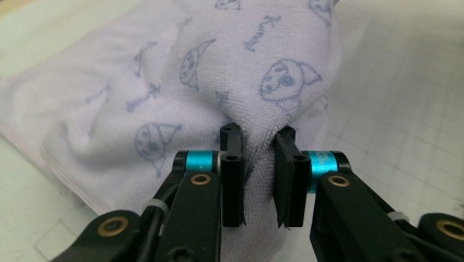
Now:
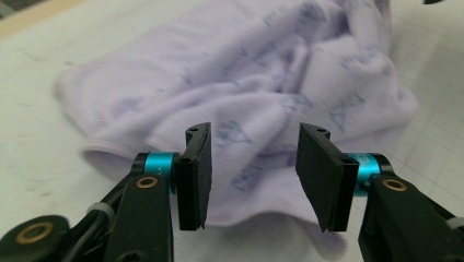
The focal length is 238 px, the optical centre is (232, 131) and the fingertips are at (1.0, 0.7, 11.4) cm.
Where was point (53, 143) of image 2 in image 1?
out of view
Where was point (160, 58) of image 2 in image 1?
[97, 62]
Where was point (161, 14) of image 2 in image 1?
[97, 18]
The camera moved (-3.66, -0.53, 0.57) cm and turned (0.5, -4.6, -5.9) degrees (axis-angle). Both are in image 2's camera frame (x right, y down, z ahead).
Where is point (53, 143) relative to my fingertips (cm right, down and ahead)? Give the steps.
Match in image 1: out of view, so can't triangulate
Depth by eye ≈ 19.9 cm
Right of the camera ≈ -15.1 cm
Down from the camera ≈ 1.1 cm
Offset = (right, down, depth) - fingertips = (-15.1, 1.1, 19.9) - (1.0, 0.7, 11.4) = (-16.1, 0.4, 8.5) cm
Between the fingers? no
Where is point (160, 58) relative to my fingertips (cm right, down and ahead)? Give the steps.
Match in image 1: (97, 62)
Lens distortion: small
Corrected for the turn = (97, 62) rotated by (-0.5, 4.6, 5.9) degrees = (129, 55)
Disparity in x = 129 - 160 = -31 px
Pixels from centre = 129 - 232 = -103 px
Depth = (focal length * move right - pixels from centre * move ahead) / disparity = (238 * (-3.66) - (-103) * 0.57) / (-31) = (-871.08 - (-58.71)) / (-31) = -812.37 / (-31) = 26.2 cm
Right of the camera = (x - centre x) * depth / focal length = (160 - 232) * 26.2 / 238 = -7.9 cm
Down from the camera = (y - centre y) * depth / focal length = (58 - 131) * 26.2 / 238 = -8.0 cm
Offset = (right, down, depth) - fingertips = (-7.9, -8.0, 26.2) - (1.0, 0.7, 11.4) = (-8.9, -8.7, 14.8) cm
Between the fingers? no
